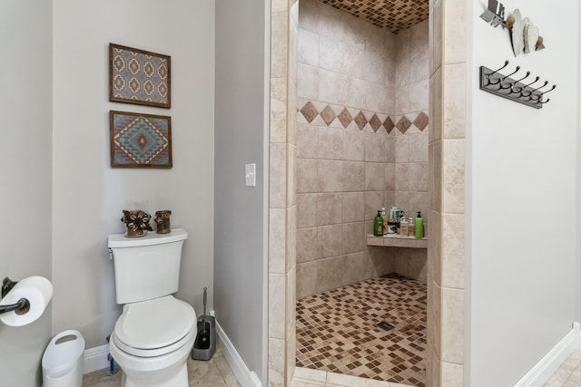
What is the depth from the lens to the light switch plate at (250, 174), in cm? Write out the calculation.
Edge pixels: (250, 163), (250, 186)
Real size across the view ≈ 12.7 cm
Apparent size = 186 − 163 = 23 px
Focal length ≈ 280 px
Depth = focal length × real size / apparent size = 280 × 12.7 / 23 = 154.6 cm
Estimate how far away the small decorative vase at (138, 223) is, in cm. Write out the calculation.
Edge pixels: (120, 219), (150, 219)
Real size across the view ≈ 18.6 cm
Apparent size = 150 − 120 = 30 px
Depth = focal length × real size / apparent size = 280 × 18.6 / 30 = 173.6 cm
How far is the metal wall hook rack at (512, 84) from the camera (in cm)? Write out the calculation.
Edge pixels: (480, 66), (552, 91)
Real size across the view ≈ 35.6 cm
Apparent size = √((552 − 480)² + (91 − 66)²) = 76 px
Depth = focal length × real size / apparent size = 280 × 35.6 / 76 = 131.2 cm
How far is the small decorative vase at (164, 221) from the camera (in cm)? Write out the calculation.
Edge pixels: (162, 210), (162, 234)
Real size across the view ≈ 15.8 cm
Apparent size = 234 − 210 = 24 px
Depth = focal length × real size / apparent size = 280 × 15.8 / 24 = 184.3 cm
